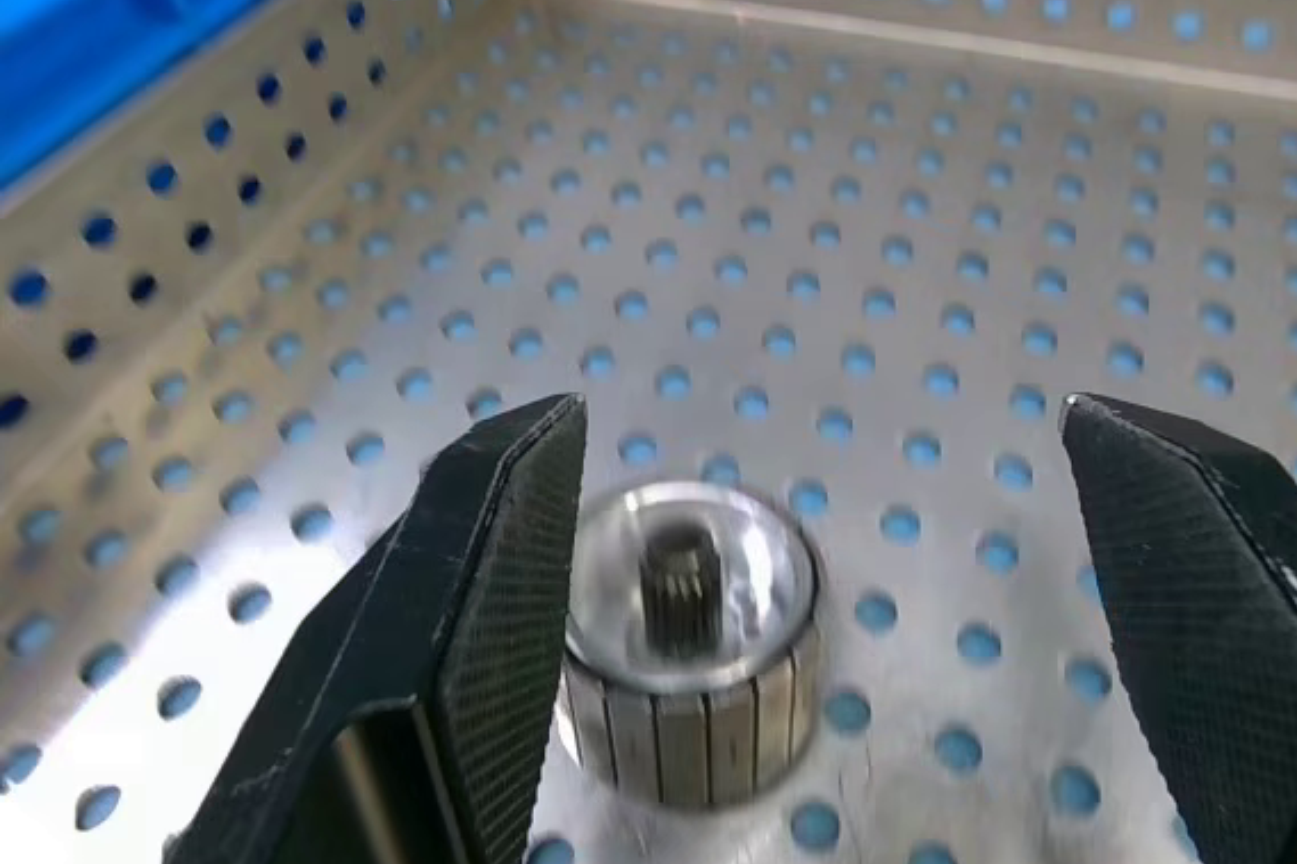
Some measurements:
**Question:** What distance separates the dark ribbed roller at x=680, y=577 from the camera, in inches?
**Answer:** 4.1 in.

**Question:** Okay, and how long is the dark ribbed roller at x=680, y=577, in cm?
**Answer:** 1.6 cm.

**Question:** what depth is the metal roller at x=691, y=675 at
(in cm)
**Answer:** 10.2 cm.

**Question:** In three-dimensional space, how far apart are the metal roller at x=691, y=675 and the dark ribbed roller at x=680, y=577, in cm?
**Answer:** 1.1 cm.

